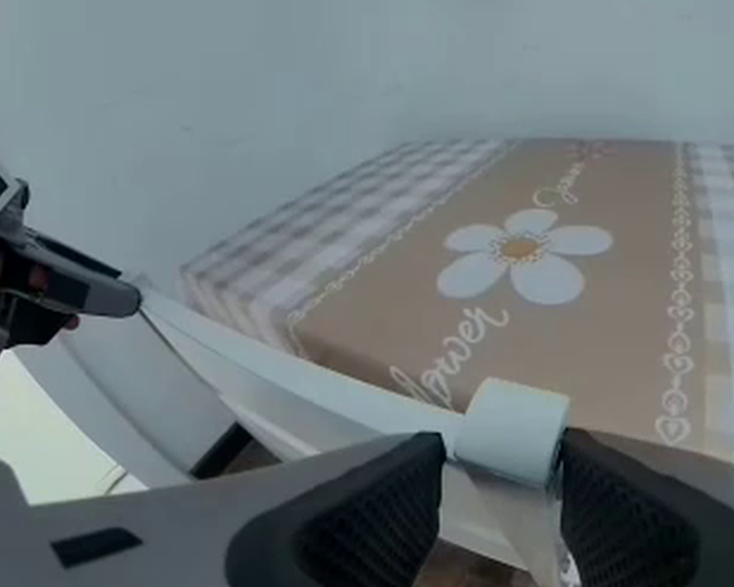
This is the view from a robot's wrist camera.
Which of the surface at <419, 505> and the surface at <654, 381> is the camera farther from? I think the surface at <654, 381>.
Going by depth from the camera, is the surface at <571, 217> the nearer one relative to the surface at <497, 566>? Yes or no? yes
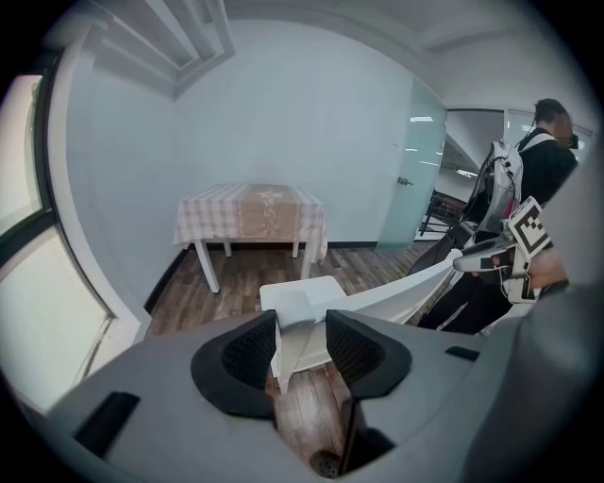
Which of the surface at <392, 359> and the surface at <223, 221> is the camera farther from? I think the surface at <223, 221>.
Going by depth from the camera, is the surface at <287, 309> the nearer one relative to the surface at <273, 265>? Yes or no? yes
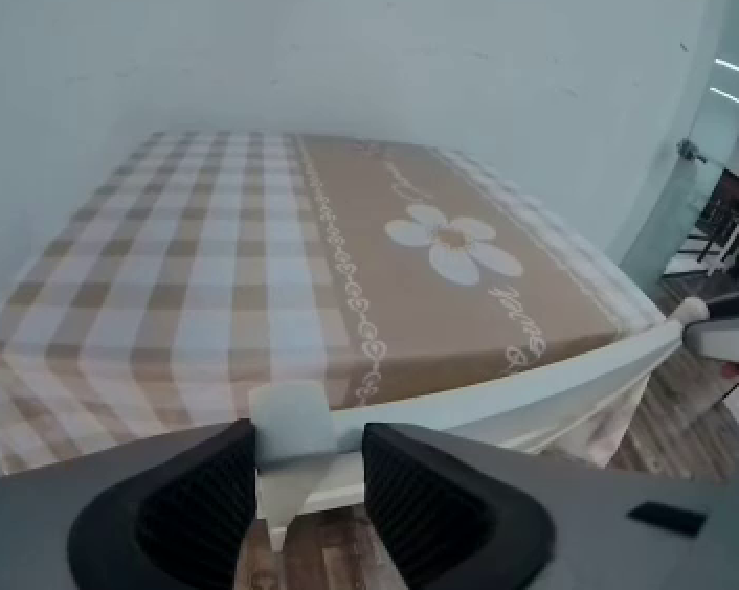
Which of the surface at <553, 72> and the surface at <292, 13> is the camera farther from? I think the surface at <553, 72>.
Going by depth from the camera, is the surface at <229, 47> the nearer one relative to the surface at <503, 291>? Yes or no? no
